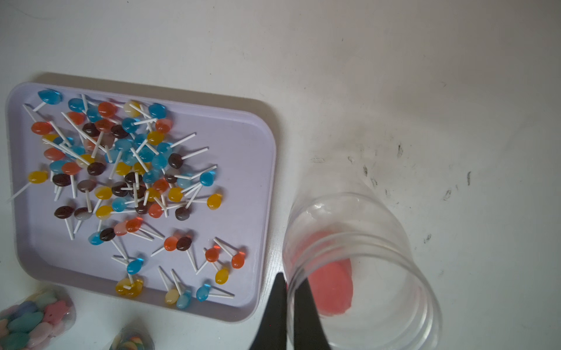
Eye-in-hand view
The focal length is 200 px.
camera to the lilac tray @ [237, 152] distance pls
A) 8.1 cm B) 13.0 cm C) 21.1 cm D) 5.0 cm
Answer: C)
What is the distance between the camera and point [246, 83]?
A) 20.4 cm B) 34.3 cm C) 12.1 cm D) 7.2 cm
Answer: A)
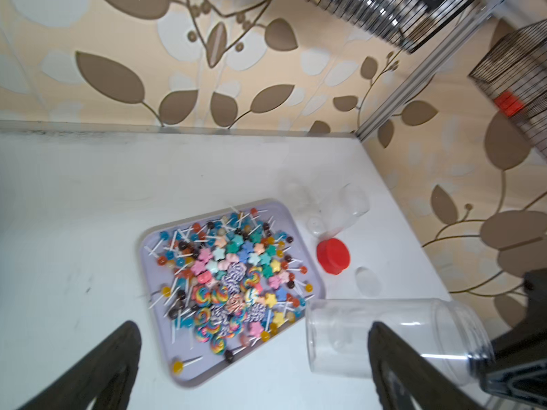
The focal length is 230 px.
camera to the tray @ [145, 255] distance pls
A) 71.1 cm B) 35.3 cm
Answer: B)
What is the distance between the camera and point [39, 372]?
A) 7.0 cm B) 24.6 cm C) 13.2 cm D) 3.8 cm
Answer: B)
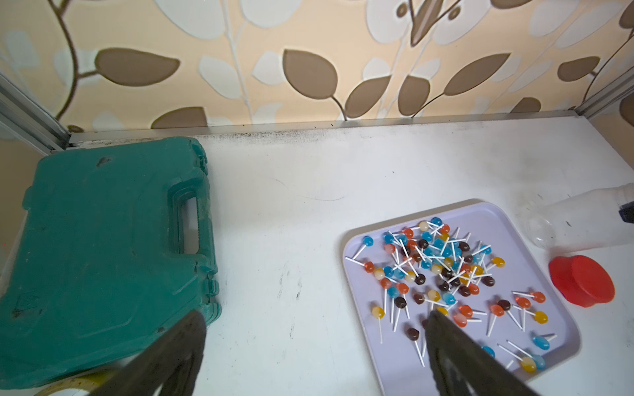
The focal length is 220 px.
camera to the candies @ [446, 271] distance pls
A) 95.3 cm B) 56.1 cm C) 33.0 cm D) 162.0 cm
Answer: C)
What is the distance between the camera and point [556, 25]?
A) 20.6 cm B) 10.8 cm C) 74.2 cm D) 39.1 cm
Answer: D)
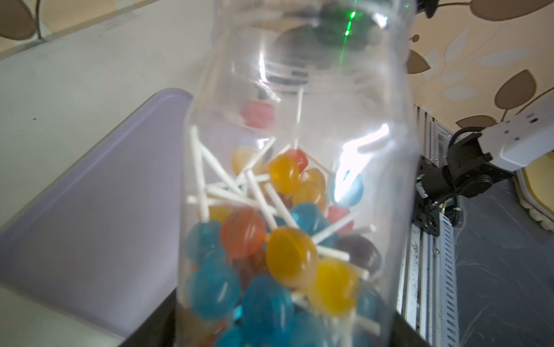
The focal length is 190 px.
camera to point [478, 123] distance pls
A) 12.4 cm B) 59.0 cm C) 5.7 cm D) 27.1 cm
Answer: B)
What is the distance between the camera and point [349, 296]?
A) 14.9 cm B) 26.4 cm C) 8.4 cm
Answer: C)
